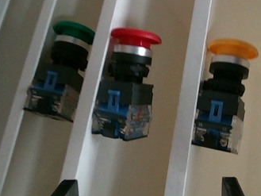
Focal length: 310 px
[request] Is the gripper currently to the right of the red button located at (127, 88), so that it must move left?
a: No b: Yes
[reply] b
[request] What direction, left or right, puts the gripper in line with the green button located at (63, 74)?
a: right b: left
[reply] b
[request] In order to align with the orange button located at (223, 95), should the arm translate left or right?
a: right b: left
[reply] a
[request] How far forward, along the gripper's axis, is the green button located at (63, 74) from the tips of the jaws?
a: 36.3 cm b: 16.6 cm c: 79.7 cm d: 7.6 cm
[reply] d
